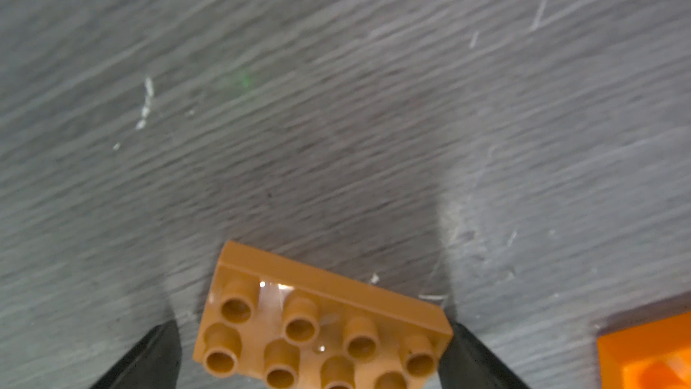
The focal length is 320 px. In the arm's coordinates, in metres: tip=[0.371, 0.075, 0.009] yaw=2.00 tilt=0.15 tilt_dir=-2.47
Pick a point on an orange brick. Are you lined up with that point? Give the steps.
Orange brick: at (300, 327)
Where the gripper would land: (320, 338)
Error right in the image ≈ -0.005 m
Error up in the image ≈ 0.015 m
Image right, in the arm's axes = (cos(yaw), sin(yaw)) = (cos(2.00), sin(2.00)) = (-0.416, 0.909)
Image up, in the arm's axes = (-sin(yaw), cos(yaw)) = (-0.909, -0.416)
Move = error right × image right + error up × image up = -0.005 × (-0.416, 0.909) + 0.015 × (-0.909, -0.416) = (-0.012, -0.011) m
New position = tip + move = (0.371, 0.075) + (-0.012, -0.011) = (0.359, 0.064) m
Distance to move = √((-0.012)² + (-0.011)²) = 0.016 m
Lined up (within 0.02 m)? 0.016 < 0.02, so yes
